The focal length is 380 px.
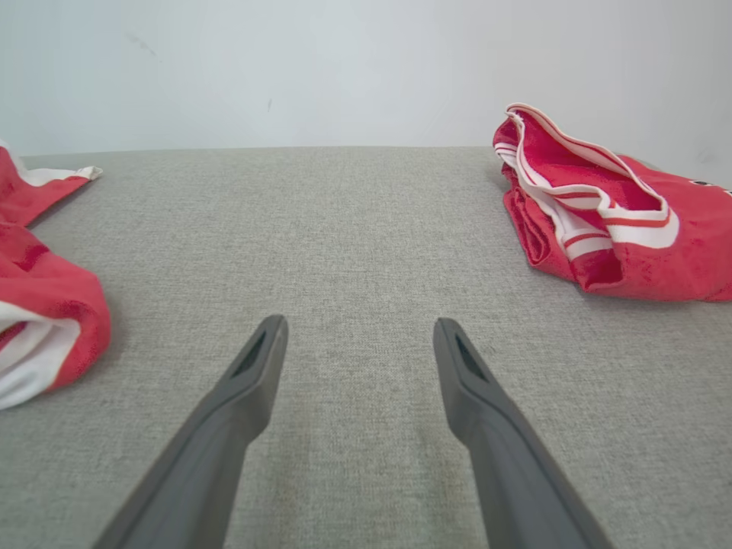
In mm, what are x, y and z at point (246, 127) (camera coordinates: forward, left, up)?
(585, 187, 230)

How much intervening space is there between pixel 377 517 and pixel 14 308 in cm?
15.5

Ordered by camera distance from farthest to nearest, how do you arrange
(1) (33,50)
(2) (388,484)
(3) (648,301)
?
(1) (33,50) → (3) (648,301) → (2) (388,484)

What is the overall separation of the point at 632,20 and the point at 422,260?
22.70 inches

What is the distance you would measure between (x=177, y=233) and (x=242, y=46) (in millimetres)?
402

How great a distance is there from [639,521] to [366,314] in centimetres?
12.8

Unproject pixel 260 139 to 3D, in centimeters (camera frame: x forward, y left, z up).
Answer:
(59.7, 16.9, 21.7)

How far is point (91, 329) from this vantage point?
6.21 inches

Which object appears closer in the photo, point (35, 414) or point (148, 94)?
point (35, 414)

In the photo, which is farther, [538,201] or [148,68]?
[148,68]

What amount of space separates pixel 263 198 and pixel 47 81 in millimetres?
517

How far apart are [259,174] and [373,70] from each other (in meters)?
0.34

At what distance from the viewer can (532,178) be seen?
0.822 ft

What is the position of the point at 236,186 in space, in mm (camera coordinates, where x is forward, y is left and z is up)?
(283, 98, 67)

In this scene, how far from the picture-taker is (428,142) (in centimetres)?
61.2

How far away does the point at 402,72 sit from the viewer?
0.54 meters

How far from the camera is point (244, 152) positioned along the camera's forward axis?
340 millimetres

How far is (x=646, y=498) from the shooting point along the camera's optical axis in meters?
0.13

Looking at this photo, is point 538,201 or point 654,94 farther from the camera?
point 654,94

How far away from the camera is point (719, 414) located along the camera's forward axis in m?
0.15

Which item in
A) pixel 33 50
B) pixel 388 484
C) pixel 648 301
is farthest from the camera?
pixel 33 50

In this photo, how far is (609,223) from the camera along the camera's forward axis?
6.91 inches

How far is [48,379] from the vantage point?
0.491ft
